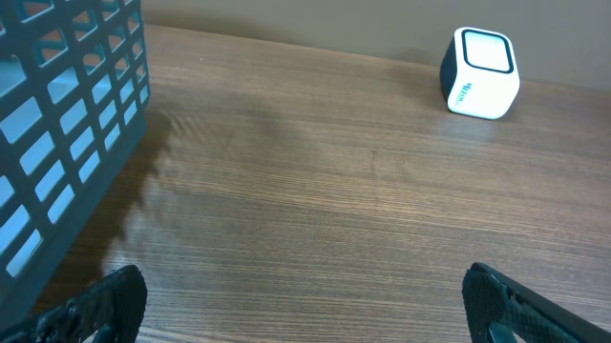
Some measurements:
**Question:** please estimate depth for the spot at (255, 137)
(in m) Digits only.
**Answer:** 0.365

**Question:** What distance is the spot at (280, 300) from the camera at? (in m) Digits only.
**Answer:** 0.230

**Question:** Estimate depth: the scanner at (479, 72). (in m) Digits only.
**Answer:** 0.429

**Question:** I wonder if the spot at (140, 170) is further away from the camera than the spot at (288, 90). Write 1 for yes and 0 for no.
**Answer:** 0

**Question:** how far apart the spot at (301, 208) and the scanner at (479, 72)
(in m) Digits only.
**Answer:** 0.329

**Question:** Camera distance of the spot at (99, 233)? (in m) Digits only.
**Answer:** 0.250

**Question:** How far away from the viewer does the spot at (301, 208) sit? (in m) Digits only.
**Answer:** 0.296

